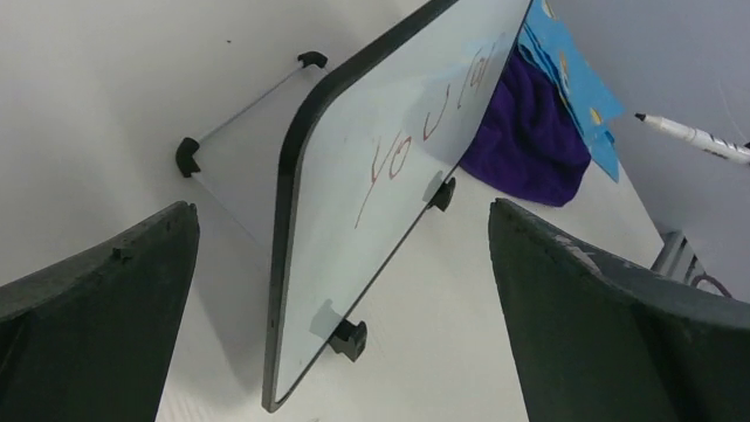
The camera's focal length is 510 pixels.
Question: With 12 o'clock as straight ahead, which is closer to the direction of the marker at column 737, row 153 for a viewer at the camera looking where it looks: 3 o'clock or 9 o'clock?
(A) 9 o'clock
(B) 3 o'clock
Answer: B

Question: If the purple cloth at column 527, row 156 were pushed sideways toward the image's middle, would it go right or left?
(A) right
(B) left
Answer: B

